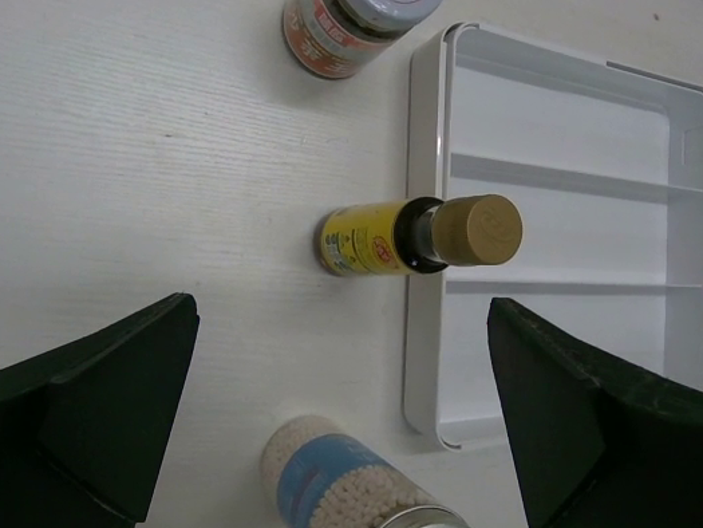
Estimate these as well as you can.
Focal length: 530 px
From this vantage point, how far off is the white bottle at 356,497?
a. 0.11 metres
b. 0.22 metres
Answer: b
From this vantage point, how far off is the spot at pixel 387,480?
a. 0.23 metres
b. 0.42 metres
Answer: a
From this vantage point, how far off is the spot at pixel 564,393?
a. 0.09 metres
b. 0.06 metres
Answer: a
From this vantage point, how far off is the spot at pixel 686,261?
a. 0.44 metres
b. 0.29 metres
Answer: a
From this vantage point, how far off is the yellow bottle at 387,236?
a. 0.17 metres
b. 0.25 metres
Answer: b
